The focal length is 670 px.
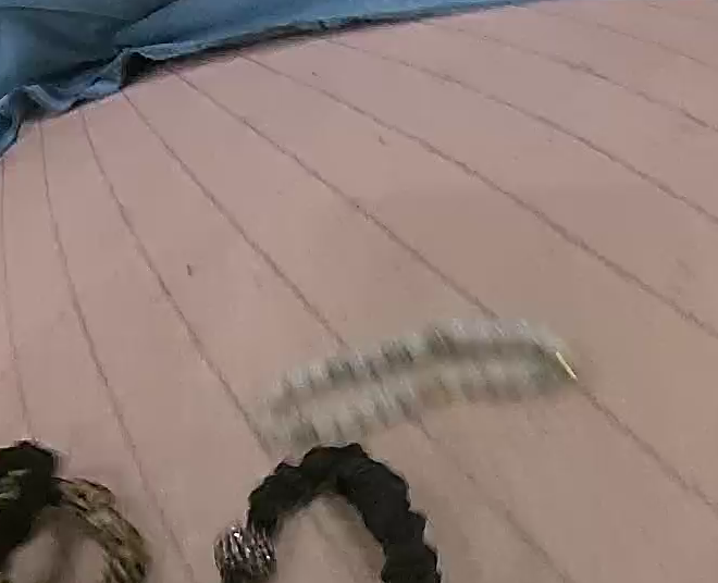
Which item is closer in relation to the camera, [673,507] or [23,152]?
[673,507]

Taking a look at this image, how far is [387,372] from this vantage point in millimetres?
167

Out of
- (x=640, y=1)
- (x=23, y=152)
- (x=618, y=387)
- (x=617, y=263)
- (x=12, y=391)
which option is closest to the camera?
(x=618, y=387)

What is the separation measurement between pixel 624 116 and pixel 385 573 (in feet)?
0.551

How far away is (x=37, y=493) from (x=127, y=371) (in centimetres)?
5.2

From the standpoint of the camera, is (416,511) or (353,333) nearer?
(416,511)

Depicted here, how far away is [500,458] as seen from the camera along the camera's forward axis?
0.140 m

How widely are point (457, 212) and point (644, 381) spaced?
0.273ft

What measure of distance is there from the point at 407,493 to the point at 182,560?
0.060m

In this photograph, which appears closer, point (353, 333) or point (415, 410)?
point (415, 410)

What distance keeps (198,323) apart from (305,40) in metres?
0.211

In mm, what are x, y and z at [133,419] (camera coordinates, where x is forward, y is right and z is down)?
(192, -69, 36)

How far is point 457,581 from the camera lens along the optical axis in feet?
0.404

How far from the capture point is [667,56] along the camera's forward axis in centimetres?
23.0

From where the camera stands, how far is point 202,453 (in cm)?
17.2

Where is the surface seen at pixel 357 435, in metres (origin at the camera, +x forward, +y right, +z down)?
(0.158, 0.000, 0.035)

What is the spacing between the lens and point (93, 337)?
23.0 cm

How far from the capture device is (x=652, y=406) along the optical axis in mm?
134

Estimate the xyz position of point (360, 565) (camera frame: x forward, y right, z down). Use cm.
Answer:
(13.4, 0.0, 5.8)

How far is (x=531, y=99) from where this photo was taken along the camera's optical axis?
234 millimetres

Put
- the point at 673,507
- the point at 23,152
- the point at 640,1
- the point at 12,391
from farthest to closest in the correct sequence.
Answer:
the point at 23,152, the point at 640,1, the point at 12,391, the point at 673,507

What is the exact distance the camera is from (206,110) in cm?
33.5

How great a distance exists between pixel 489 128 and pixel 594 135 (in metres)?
0.038
